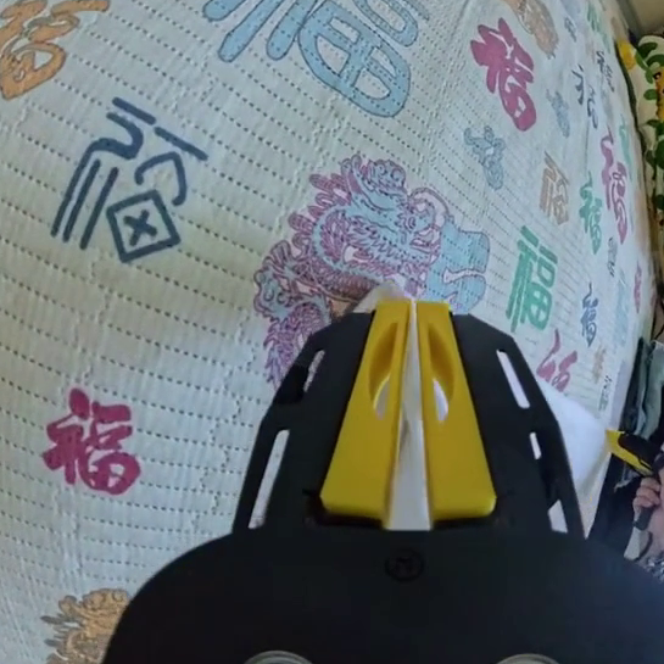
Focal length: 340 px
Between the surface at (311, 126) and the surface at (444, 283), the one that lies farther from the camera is the surface at (444, 283).
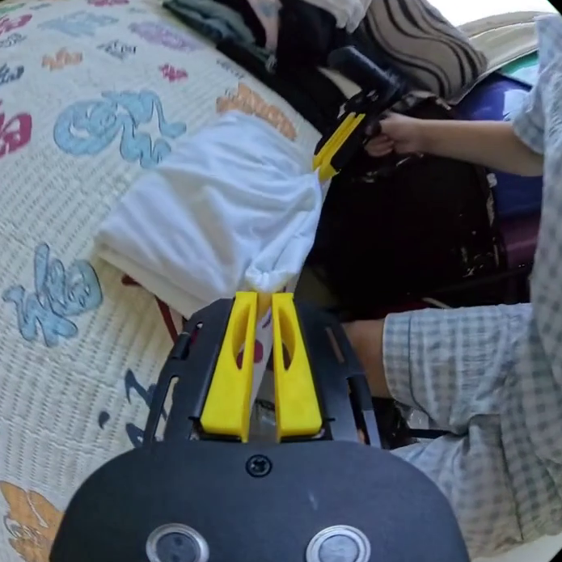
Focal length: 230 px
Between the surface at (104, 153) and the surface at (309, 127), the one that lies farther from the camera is the surface at (309, 127).
